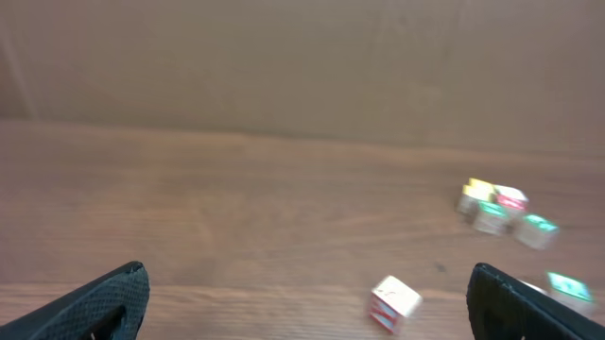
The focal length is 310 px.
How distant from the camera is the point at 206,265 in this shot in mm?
314

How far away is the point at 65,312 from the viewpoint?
63mm

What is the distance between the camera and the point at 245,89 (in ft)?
1.88

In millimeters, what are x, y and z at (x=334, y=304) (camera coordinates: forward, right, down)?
(291, 29, 127)

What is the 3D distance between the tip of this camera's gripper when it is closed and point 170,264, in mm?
261

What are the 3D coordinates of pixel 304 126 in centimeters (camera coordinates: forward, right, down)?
(61.6, 0.2, -9.0)

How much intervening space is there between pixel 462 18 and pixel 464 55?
0.214 ft

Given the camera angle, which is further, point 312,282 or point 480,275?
point 312,282

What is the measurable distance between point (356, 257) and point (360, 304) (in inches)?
2.44

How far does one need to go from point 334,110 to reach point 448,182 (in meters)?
0.25

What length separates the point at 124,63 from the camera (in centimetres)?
53.8

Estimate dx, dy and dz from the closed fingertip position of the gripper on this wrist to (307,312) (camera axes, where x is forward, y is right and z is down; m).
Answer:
(0.185, 0.004, 0.096)

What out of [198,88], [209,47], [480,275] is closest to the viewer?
[480,275]

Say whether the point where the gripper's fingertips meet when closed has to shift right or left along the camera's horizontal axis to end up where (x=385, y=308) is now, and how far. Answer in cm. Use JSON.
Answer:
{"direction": "right", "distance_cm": 7.2}

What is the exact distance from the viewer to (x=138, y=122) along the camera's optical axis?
0.59 metres

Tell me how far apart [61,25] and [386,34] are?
0.55 m

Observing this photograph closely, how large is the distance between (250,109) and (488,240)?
448 millimetres

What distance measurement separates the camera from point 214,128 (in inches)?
23.91

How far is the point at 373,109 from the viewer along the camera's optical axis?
608 mm

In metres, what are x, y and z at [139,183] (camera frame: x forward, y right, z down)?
(0.427, -0.230, 0.018)

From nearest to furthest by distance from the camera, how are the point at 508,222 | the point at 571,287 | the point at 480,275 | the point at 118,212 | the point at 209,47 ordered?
the point at 480,275, the point at 571,287, the point at 118,212, the point at 508,222, the point at 209,47

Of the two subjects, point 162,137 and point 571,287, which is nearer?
point 571,287

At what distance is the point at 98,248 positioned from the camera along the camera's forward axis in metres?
0.32

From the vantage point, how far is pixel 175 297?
0.913ft

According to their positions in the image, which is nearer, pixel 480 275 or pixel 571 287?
pixel 480 275

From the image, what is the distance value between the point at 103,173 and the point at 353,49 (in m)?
0.45

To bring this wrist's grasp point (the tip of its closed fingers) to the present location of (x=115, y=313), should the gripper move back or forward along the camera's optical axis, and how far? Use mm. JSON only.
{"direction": "back", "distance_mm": 19}
